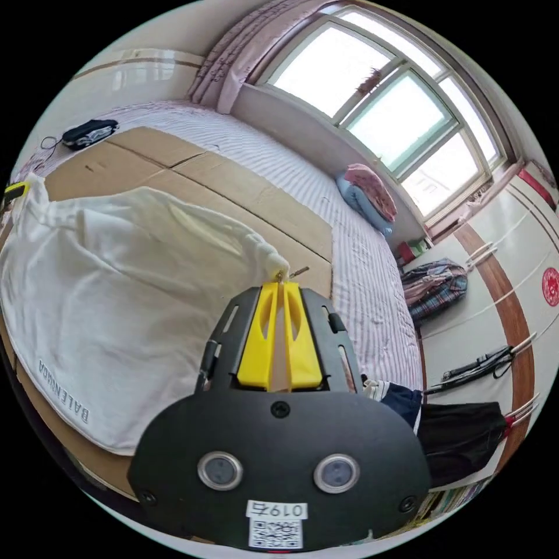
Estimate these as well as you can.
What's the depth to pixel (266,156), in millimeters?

Somewhere near 1156 mm.

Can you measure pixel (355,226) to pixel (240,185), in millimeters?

Around 1078 mm, point to point.

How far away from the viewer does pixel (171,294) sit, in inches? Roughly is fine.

12 in.

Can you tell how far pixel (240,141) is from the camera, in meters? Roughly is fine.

Pixel (240,141) sits about 1.08 m away.

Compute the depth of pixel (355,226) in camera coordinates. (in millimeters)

1333 mm or so.

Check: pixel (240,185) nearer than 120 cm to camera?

yep

